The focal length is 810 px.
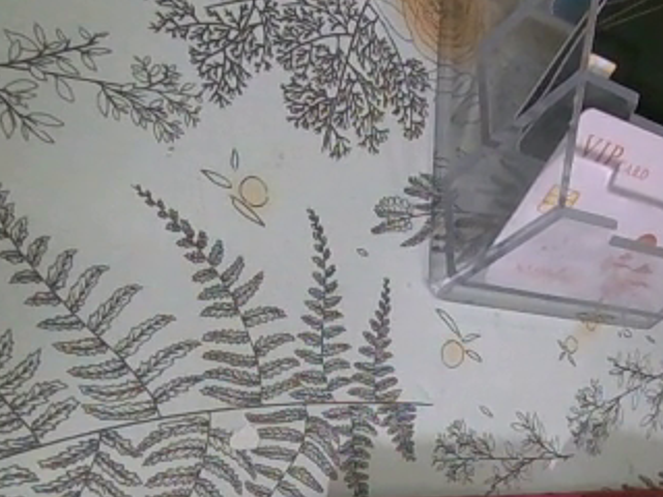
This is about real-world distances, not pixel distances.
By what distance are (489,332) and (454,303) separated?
0.053 ft

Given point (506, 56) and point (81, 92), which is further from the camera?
point (506, 56)

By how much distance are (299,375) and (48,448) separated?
59mm

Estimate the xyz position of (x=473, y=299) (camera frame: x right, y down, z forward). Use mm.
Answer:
(41, 15, 231)

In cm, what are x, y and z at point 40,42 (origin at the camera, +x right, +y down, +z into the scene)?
(-5.8, -4.1, 17.6)

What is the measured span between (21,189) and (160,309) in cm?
3.6

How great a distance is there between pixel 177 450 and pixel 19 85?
81 millimetres

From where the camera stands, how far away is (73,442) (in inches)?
6.62

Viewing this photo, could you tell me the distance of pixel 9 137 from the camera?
170 millimetres

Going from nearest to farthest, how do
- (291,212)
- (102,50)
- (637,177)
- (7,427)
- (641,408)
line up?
(7,427) → (102,50) → (291,212) → (637,177) → (641,408)

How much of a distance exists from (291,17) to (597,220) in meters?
0.092

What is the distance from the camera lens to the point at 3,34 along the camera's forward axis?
0.566 ft

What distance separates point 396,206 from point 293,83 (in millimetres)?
42

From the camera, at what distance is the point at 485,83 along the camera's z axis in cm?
22.2

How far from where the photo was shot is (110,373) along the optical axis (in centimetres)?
17.4

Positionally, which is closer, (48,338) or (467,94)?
(48,338)

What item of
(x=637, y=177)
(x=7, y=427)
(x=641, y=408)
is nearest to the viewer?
(x=7, y=427)

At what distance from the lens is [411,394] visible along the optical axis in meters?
0.217

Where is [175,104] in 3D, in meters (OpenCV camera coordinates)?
(-0.034, -0.031, 0.190)

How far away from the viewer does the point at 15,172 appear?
6.68 inches

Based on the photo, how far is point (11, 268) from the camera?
167 mm

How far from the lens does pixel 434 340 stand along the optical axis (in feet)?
0.735
